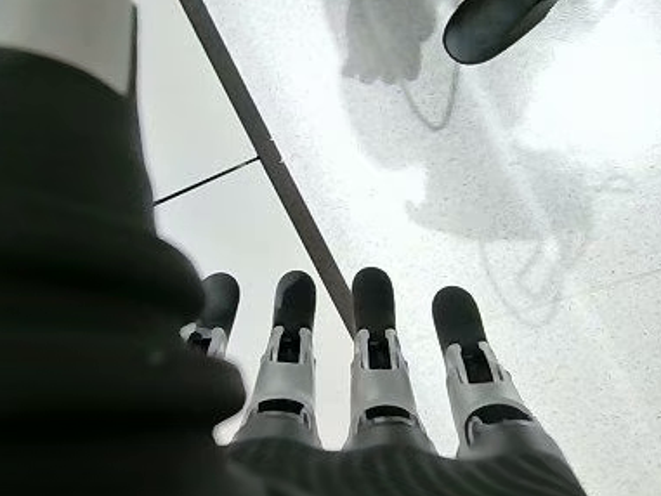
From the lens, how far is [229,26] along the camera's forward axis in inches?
24.10

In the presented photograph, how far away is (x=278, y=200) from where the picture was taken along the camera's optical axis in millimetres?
566

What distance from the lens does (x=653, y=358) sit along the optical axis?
23.95 inches

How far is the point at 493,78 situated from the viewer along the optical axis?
559mm

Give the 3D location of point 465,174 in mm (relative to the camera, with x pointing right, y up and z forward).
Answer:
(148, 81, 599)

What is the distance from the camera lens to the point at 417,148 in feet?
1.977

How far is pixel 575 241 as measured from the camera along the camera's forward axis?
1.944ft

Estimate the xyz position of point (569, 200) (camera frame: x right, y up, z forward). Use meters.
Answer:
(0.248, 0.051, 0.580)

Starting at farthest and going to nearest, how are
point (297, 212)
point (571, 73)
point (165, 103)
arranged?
point (297, 212)
point (571, 73)
point (165, 103)

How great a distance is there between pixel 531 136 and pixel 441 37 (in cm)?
13.9

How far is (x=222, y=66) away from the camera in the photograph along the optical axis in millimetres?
593

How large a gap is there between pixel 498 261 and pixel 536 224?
0.189 ft

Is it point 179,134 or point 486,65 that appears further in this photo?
point 486,65

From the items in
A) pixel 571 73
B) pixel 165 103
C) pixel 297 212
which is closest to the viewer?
pixel 165 103

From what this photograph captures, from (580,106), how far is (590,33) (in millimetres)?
70

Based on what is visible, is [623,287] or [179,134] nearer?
[179,134]

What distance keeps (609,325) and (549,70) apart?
27.6 centimetres

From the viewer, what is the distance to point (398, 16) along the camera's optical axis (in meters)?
0.562

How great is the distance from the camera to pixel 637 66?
523mm

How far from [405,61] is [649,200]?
0.280m

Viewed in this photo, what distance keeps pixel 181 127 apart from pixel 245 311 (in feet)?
0.552

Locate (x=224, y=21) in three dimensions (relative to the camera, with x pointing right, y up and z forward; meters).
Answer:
(-0.124, 0.264, 0.611)

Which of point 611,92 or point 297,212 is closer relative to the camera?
point 611,92
